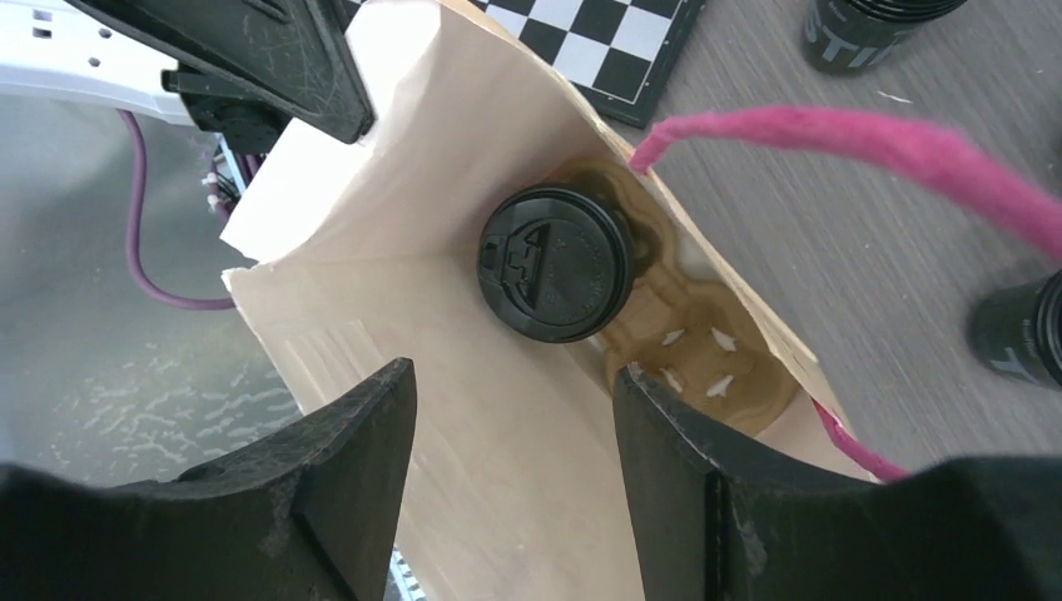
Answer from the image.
Input: Would you mind estimating how wide the black lid near 555,266 is (metres)? Digits only.
Output: 0.09
Input: What's nearer the camera in this picture, the paper bag or the black coffee cup near 1016,319?
Output: paper bag
Input: What distance is the black lid near 555,266 from the camera at (metres)? Digits only.
Output: 0.29
